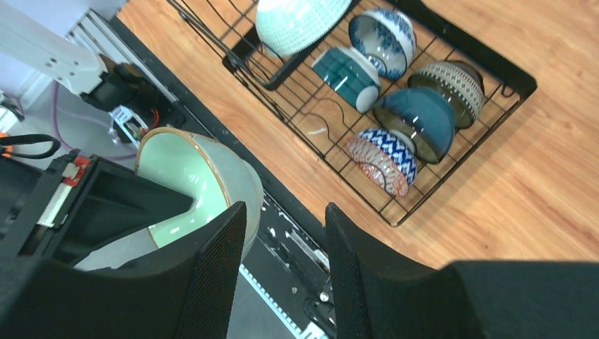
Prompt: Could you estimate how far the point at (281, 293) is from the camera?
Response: 20.2 in

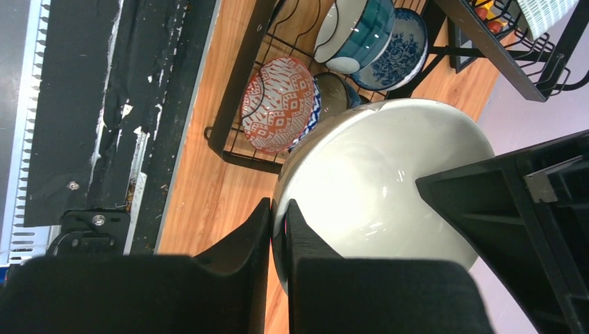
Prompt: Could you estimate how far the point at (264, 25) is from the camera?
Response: 12.6 in

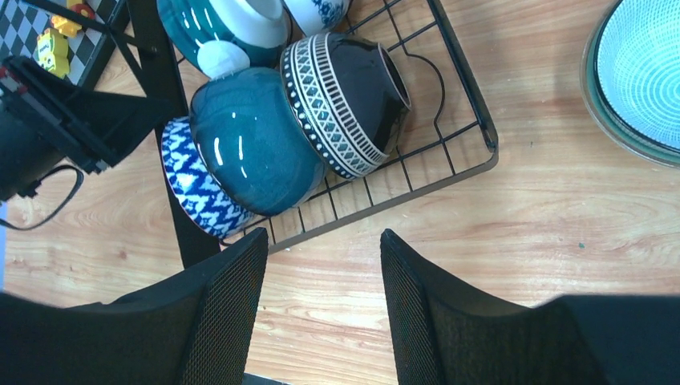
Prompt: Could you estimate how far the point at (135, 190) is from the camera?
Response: 18.6 in

